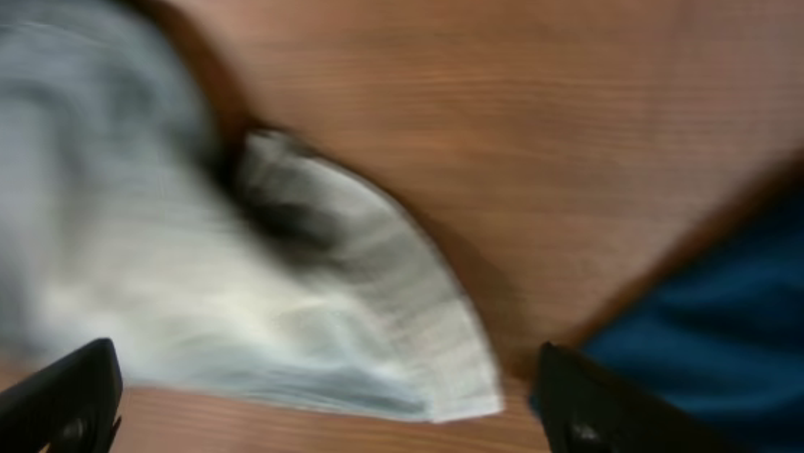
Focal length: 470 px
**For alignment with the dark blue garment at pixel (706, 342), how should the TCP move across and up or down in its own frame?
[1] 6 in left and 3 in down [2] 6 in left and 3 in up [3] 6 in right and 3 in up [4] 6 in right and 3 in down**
[4] 6 in right and 3 in down

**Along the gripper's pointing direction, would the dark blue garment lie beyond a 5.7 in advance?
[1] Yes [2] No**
[2] No

